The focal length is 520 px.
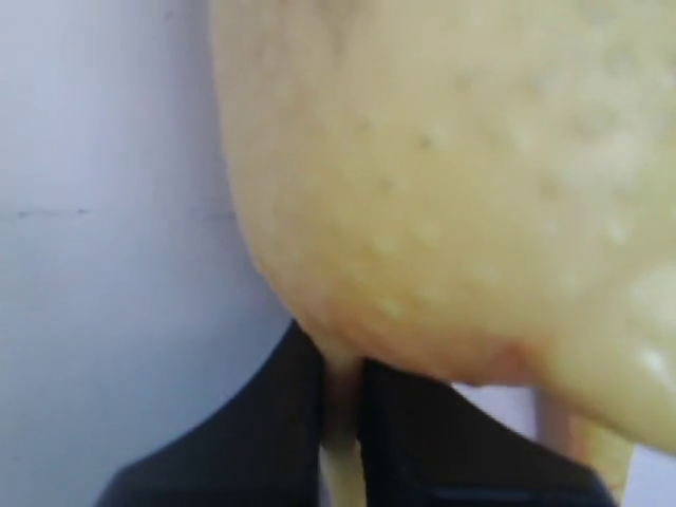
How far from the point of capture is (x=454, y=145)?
0.07 m

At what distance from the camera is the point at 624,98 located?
6.5 centimetres

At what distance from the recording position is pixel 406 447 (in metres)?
0.06

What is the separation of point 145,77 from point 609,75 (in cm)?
10.2

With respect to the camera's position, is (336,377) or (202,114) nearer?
(336,377)

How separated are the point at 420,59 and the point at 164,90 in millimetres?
80

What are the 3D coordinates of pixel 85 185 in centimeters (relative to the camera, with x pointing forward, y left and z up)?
(13.3, 6.4, 1.1)

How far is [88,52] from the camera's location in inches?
4.97

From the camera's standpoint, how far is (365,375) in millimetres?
90

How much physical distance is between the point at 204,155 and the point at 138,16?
0.04 metres

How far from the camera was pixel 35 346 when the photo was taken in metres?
0.14

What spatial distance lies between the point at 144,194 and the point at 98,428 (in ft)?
0.22

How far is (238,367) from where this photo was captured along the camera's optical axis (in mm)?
140

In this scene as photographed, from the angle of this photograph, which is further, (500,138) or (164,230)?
(164,230)

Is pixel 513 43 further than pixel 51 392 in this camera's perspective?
No

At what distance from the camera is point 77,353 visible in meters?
0.14

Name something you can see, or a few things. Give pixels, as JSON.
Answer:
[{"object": "chicken", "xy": [454, 180]}]

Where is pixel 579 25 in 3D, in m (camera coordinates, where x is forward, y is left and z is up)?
(0.065, -0.030, 0.025)
